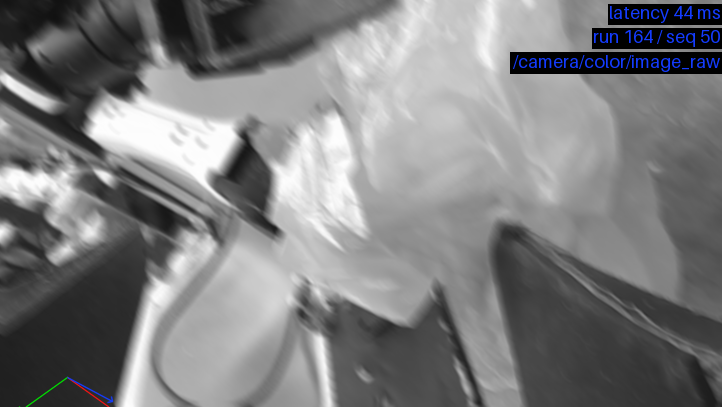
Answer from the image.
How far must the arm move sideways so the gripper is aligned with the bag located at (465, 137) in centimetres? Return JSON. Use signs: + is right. {"right_cm": 4.6}
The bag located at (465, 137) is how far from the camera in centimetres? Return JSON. {"answer_cm": 19.4}
